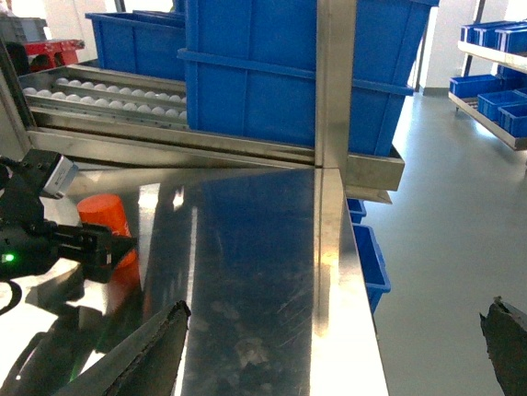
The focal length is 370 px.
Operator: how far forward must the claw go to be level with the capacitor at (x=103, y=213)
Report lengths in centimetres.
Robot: 28.7
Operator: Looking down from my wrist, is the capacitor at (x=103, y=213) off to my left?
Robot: yes
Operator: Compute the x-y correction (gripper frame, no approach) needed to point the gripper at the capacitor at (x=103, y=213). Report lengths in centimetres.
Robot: 23.6 left and 12.3 down
